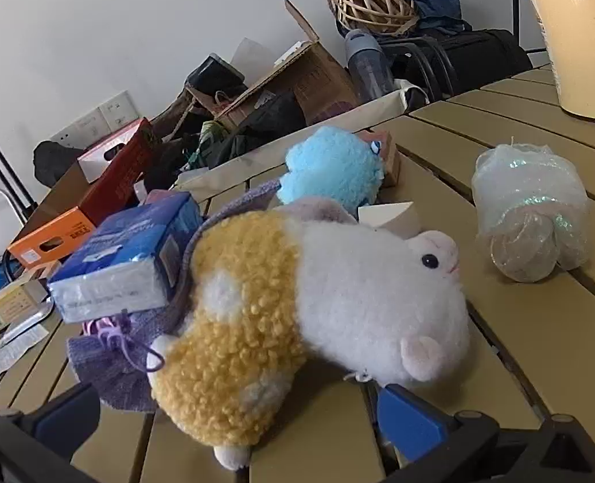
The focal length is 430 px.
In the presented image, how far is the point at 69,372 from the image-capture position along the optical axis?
1.019ft

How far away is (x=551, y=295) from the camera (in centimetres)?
17.6

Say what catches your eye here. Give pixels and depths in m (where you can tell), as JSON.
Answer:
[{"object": "yellow-and-white plush hamster", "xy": [297, 309], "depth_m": 0.157}, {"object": "purple pouch", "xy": [119, 372], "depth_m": 0.186}, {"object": "blue carton", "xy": [131, 263], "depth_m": 0.155}, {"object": "crumpled clear wrapper", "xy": [529, 211]}]

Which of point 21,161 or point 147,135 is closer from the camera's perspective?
point 147,135

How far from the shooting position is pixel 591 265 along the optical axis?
17.9 cm

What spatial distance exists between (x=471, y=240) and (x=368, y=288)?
138mm

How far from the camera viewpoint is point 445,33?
84.8cm

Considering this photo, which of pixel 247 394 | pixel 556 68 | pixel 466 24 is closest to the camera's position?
pixel 247 394

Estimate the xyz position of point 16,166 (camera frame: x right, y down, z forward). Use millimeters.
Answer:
(-819, -246, 1057)

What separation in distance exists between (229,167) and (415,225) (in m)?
0.400

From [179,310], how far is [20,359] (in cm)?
35.0

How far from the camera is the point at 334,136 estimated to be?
1.127 feet

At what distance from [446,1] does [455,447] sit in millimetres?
1026

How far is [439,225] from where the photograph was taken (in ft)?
0.914

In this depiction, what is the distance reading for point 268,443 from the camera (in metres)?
0.170

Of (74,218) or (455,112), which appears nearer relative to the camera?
(455,112)

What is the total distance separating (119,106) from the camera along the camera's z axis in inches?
41.47

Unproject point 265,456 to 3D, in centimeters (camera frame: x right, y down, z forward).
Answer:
(-1.2, 9.1, 16.4)
